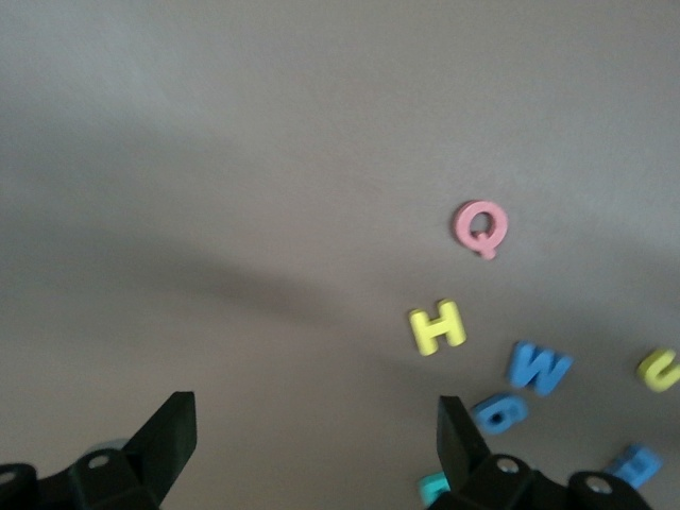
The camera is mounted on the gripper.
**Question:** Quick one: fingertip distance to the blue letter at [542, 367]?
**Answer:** Around 197 mm, I'd say.

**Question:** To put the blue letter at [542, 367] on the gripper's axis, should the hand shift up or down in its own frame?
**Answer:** Move down.

